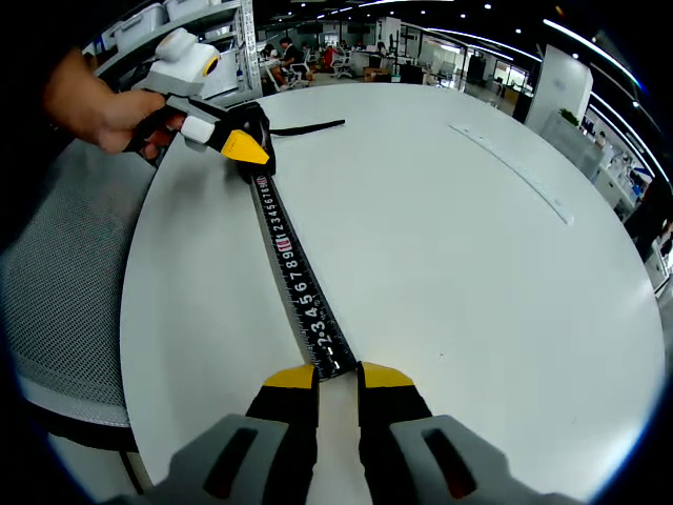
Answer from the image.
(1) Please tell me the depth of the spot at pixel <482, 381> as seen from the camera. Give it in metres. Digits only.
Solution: 0.113
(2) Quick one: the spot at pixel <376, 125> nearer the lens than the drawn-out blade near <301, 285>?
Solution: No
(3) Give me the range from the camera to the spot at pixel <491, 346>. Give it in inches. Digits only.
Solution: 5.0
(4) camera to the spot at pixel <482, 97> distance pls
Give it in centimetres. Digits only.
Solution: 330.7
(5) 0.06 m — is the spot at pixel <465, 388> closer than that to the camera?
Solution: No
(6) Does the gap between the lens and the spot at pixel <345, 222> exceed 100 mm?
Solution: Yes
